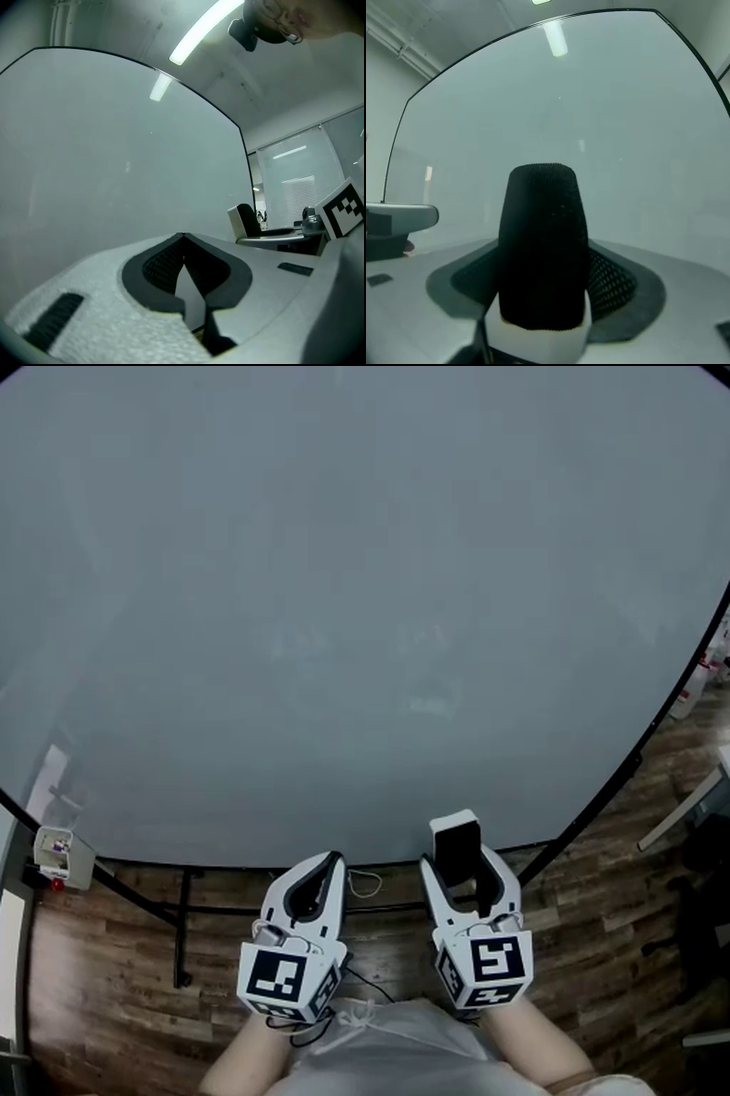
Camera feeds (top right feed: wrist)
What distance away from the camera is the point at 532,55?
10.41 inches

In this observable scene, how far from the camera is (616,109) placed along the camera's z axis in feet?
0.644

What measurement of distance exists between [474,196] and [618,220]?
0.247 meters

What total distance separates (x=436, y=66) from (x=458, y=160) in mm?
2076

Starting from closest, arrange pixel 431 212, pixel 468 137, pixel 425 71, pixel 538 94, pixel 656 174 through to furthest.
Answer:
pixel 431 212 < pixel 656 174 < pixel 538 94 < pixel 468 137 < pixel 425 71

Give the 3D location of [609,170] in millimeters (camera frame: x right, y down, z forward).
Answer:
(87, -16, 190)

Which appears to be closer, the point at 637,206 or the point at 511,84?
the point at 637,206

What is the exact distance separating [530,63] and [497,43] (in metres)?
0.225

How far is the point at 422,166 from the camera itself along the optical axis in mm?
323

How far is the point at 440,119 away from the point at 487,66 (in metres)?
0.213

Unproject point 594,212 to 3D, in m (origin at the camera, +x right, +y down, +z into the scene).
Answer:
(0.063, 0.042, 0.188)

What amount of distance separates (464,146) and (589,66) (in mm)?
312

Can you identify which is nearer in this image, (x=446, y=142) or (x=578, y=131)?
(x=578, y=131)

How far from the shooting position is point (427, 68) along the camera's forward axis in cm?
110.4

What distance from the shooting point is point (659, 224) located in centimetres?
16.1

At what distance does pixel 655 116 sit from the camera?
0.178 m

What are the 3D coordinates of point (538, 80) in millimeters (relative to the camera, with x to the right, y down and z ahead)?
(-18, -209, 246)

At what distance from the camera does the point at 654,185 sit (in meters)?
0.170

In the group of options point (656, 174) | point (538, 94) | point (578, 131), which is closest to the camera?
point (656, 174)

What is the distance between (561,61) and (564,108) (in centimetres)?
12.9

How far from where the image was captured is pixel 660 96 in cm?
17.6

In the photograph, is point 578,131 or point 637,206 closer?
point 637,206

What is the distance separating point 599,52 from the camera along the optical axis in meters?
0.217
